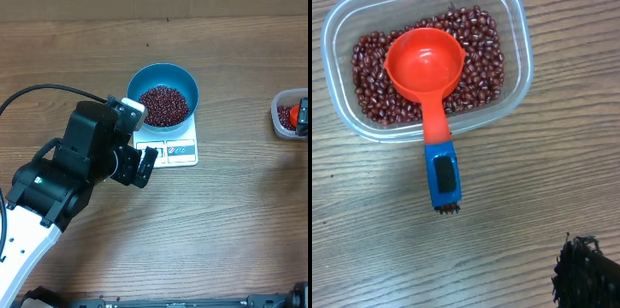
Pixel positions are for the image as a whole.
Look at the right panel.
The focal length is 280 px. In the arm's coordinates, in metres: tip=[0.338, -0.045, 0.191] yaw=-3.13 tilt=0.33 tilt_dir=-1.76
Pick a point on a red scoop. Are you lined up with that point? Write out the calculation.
Red scoop: at (424, 63)
Going straight down, the gripper lands at: (414, 166)
Error right in the picture ~ 0.008 m
Error up in the picture ~ 0.098 m
Picture right, in the arm's axes = (cos(yaw), sin(yaw)) = (cos(-3.13), sin(-3.13)) = (-1.000, -0.012)
Picture up, in the arm's axes = (-sin(yaw), cos(yaw)) = (0.012, -1.000)
Move = error right * picture right + error up * picture up = 0.008 * (-1.000, -0.012) + 0.098 * (0.012, -1.000) = (-0.007, -0.098) m
Goal = tip + move = (0.338, -0.045) + (-0.007, -0.098) = (0.331, -0.143) m
Length of the move = sqrt((-0.007)**2 + (-0.098)**2) = 0.098 m
Lined up (within 0.02 m)? 0.098 >= 0.02, so no
